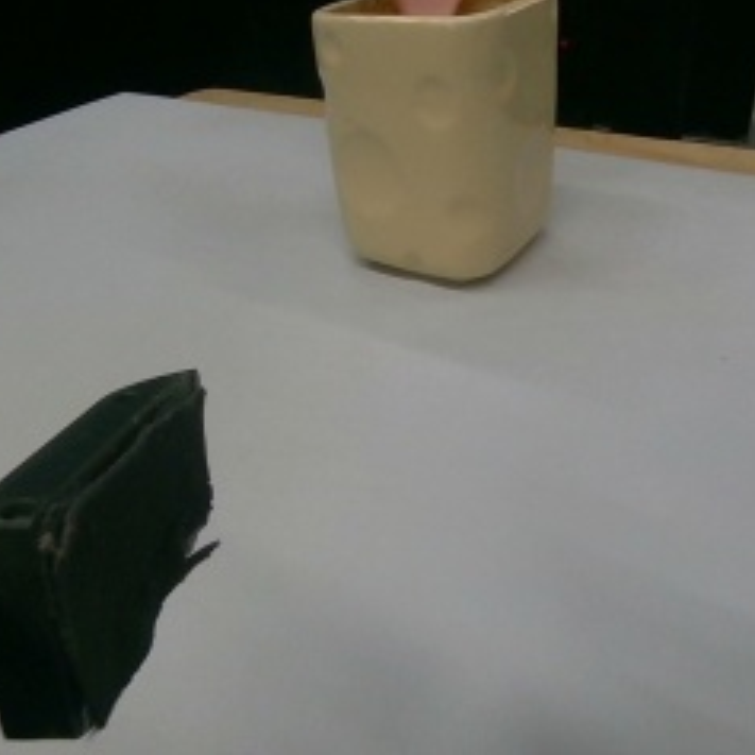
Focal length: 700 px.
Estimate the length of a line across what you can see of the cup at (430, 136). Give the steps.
Physical span ≈ 9.8 cm
Edge pixels: (329, 136), (552, 136)
Span in pixels = 552 − 329 = 223 px
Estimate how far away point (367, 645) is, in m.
0.174
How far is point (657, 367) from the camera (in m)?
0.254
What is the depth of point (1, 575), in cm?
6.1
